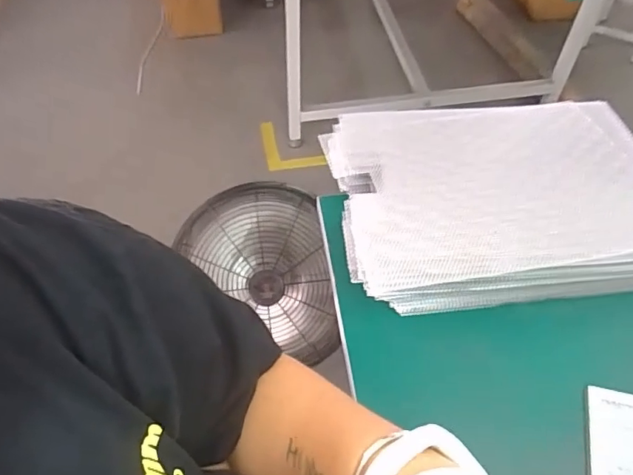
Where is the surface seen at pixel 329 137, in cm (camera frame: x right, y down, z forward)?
(1.5, -12.9, 69.8)

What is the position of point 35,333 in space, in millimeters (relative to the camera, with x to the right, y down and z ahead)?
(-123, 42, 212)

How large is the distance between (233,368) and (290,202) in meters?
0.865

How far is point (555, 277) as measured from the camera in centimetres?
54.9

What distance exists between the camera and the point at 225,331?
1.101ft

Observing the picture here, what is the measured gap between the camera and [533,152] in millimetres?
629

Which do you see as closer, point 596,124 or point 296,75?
point 596,124

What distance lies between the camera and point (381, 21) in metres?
2.462

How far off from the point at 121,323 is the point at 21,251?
0.199ft

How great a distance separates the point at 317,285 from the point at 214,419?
866 mm

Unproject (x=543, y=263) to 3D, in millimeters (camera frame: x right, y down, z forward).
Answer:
(224, 27, 535)

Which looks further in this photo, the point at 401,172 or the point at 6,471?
the point at 401,172

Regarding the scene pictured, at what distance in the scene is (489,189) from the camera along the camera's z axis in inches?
23.22

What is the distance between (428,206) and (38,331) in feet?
1.444

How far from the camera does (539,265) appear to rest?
1.755 ft

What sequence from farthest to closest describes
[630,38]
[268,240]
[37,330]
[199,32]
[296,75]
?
[199,32] → [630,38] → [296,75] → [268,240] → [37,330]

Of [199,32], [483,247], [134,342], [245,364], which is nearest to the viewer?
[134,342]

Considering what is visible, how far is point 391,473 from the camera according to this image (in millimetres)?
251

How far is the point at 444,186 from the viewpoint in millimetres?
595

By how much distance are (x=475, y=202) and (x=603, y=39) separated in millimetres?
2004

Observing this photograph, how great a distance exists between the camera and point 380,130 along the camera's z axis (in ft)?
2.216

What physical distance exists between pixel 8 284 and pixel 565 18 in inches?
103.63
